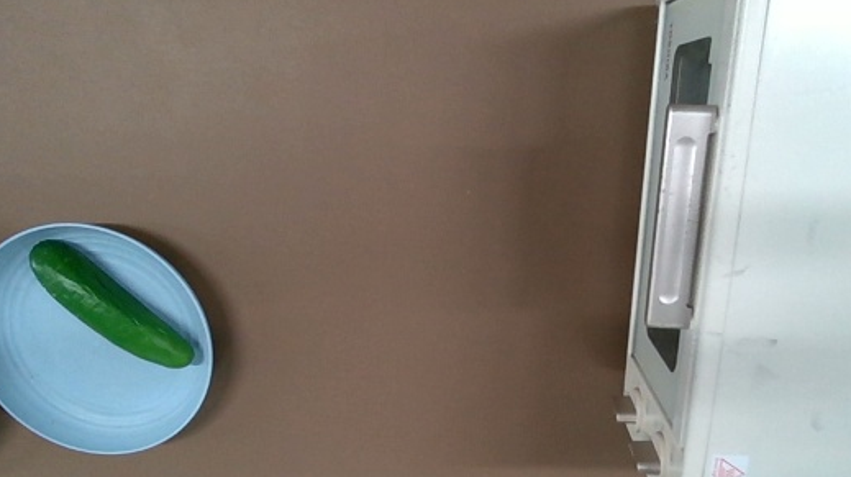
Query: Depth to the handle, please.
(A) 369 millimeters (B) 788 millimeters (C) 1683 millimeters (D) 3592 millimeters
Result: (A)
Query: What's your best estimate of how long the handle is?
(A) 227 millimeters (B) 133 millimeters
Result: (B)
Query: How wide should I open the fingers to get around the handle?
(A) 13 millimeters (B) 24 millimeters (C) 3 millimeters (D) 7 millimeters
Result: (B)
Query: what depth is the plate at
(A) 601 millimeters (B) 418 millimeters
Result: (A)
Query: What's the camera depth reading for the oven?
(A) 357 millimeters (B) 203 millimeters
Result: (A)
